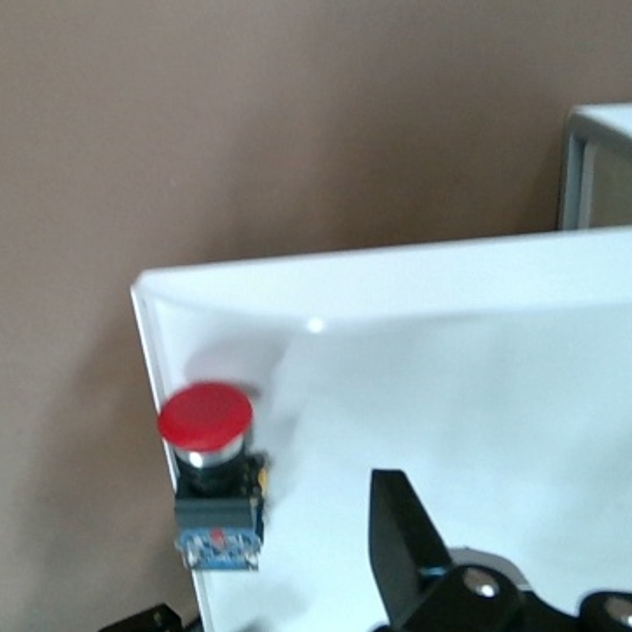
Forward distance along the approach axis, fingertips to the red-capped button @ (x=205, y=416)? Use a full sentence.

Depth-wise, along the approach, the red-capped button @ (x=205, y=416) lies in front of the fingers by 9.9 cm.

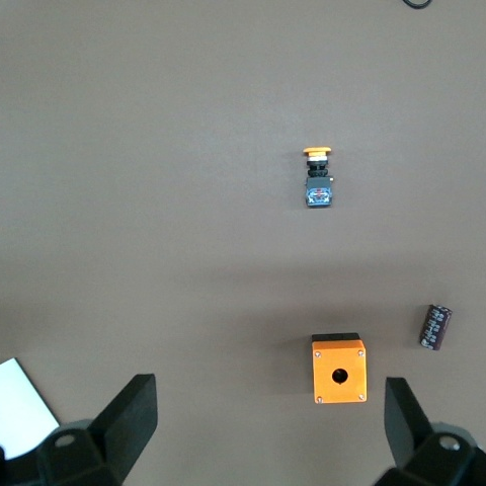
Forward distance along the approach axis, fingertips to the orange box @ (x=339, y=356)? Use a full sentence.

Depth-wise, along the approach, the orange box @ (x=339, y=356) lies in front of the fingers by 35.6 cm.

